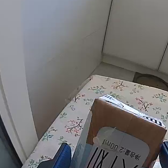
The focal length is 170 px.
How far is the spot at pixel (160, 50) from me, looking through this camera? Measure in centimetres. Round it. 95 centimetres
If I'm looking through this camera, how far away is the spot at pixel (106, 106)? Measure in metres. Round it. 0.10 metres
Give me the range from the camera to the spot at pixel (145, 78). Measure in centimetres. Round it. 108 centimetres
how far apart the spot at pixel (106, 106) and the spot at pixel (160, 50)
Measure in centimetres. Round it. 100 centimetres
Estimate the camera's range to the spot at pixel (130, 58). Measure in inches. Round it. 42 inches
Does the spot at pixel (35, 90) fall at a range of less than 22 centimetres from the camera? no
